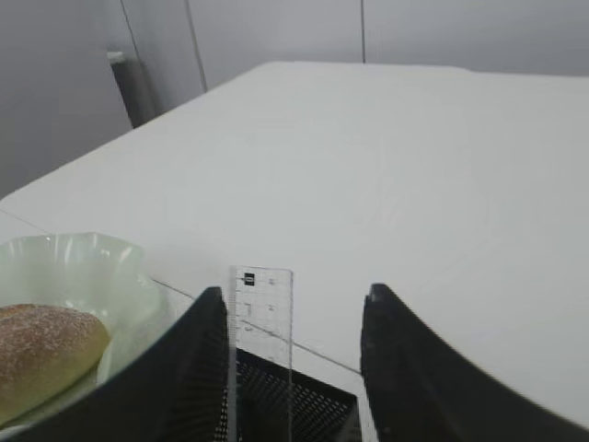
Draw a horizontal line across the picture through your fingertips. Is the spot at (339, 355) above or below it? below
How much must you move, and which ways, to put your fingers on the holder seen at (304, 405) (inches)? right 0.2, then down 2.9, then forward 1.2
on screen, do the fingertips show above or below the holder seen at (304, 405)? above
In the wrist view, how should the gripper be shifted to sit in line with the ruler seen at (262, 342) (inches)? left 0.4, then down 2.0
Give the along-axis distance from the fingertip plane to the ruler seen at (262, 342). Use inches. 1.6
